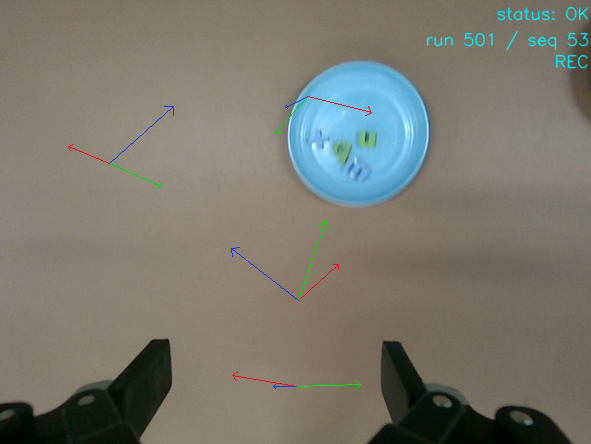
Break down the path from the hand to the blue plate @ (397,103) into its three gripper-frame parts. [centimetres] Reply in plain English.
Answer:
15.1 cm to the right, 20.6 cm up and 36.4 cm forward, gripper frame.
